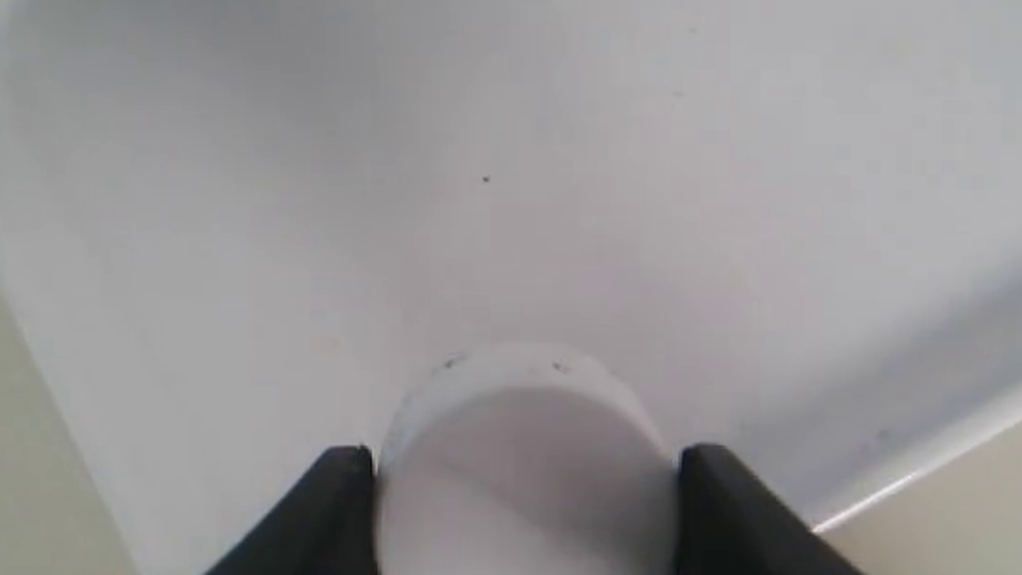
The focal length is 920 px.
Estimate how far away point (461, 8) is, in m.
0.200
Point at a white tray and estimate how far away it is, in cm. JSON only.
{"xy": [538, 106], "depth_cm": 19.6}
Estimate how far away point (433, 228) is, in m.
0.193
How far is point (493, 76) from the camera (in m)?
0.197
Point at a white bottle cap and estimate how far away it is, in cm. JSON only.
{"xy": [523, 530], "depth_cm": 9.9}
